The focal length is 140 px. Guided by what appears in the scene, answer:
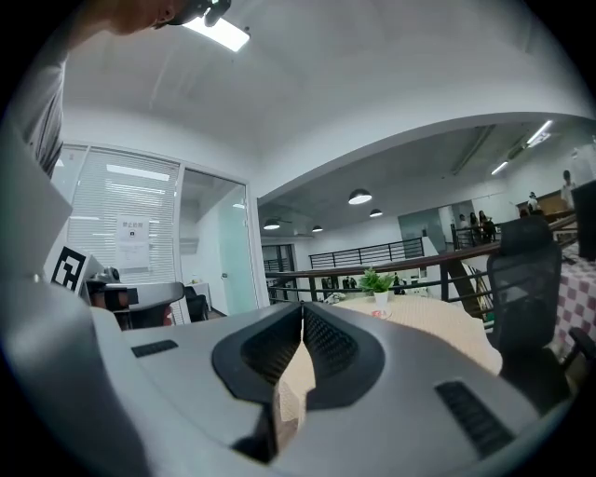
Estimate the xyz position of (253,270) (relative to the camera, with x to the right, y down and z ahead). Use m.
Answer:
(-0.649, 0.479, 1.825)

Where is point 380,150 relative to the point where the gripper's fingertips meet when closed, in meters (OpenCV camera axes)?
(0.848, -0.961, 1.148)

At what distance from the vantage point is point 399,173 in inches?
171.38

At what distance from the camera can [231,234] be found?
83.71 inches

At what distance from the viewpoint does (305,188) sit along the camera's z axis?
4983mm

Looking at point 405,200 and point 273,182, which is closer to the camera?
point 273,182

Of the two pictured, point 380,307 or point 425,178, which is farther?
point 425,178

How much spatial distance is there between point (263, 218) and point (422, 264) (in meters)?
5.649

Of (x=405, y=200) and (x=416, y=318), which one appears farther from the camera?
(x=405, y=200)

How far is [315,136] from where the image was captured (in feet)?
5.182

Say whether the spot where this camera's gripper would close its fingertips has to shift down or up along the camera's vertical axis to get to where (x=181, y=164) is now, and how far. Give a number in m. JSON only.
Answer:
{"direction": "up", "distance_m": 0.867}

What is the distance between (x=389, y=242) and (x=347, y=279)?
4.034 meters

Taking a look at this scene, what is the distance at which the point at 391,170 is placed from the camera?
4.196 metres

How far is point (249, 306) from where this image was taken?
6.111 ft

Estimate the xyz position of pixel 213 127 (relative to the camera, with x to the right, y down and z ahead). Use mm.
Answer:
(-1364, -1684, 1653)

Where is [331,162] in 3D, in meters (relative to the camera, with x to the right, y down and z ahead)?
(0.343, -0.823, 1.467)

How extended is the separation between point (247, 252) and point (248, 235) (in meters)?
0.248

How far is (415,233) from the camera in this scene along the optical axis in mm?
5386

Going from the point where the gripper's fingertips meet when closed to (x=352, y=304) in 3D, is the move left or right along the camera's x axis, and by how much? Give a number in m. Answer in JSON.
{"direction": "right", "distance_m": 0.410}

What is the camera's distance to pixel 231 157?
72.79 inches

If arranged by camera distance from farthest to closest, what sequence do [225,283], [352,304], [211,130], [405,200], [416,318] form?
[405,200] > [225,283] > [211,130] > [352,304] > [416,318]

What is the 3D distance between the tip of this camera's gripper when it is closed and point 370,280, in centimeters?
95.4

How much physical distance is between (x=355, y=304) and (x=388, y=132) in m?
1.608

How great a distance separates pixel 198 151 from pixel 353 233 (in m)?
6.914

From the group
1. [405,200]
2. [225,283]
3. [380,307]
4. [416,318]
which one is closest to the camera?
[416,318]

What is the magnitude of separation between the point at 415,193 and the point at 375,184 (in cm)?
196.1

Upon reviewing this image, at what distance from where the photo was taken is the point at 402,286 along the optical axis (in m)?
1.075
